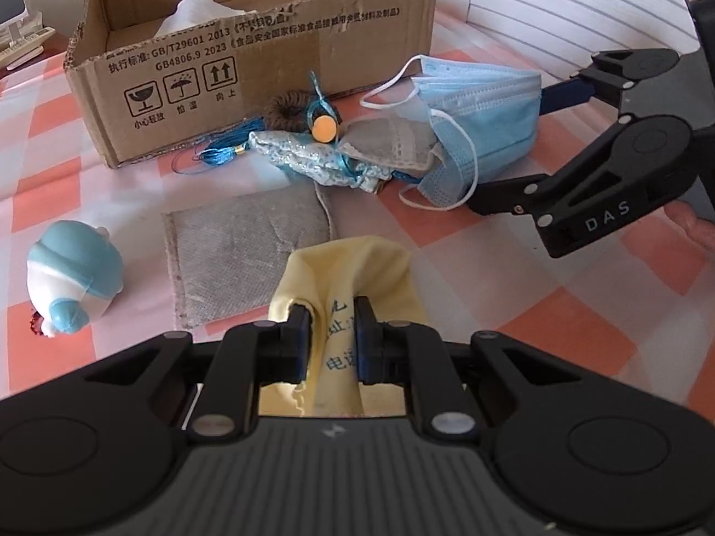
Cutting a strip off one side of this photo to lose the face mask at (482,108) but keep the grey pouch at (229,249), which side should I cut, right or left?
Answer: right
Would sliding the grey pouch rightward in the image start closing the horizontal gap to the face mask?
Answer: yes
